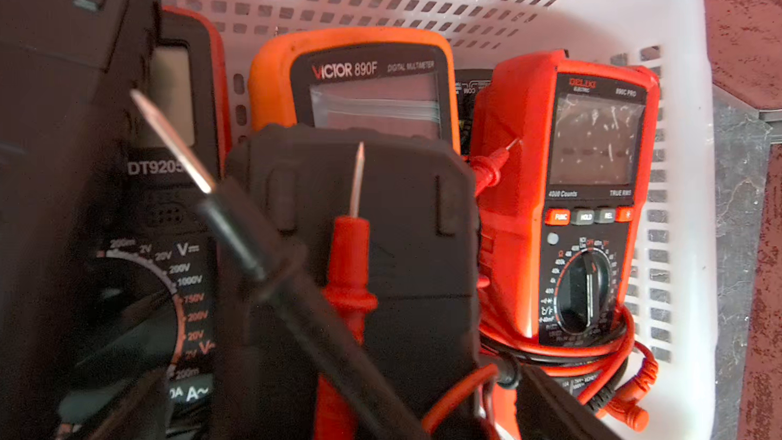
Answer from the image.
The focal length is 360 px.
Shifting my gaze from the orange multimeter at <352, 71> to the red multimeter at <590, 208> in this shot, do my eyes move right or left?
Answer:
Right.
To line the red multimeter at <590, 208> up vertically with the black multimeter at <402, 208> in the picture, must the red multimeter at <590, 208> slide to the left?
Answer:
Yes.
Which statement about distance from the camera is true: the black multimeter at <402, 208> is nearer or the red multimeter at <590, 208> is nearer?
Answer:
The black multimeter is nearer.
